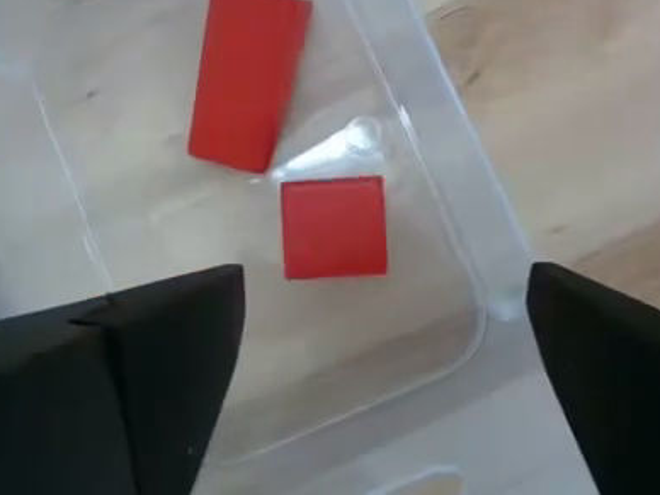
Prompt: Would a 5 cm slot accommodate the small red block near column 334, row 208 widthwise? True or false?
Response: True

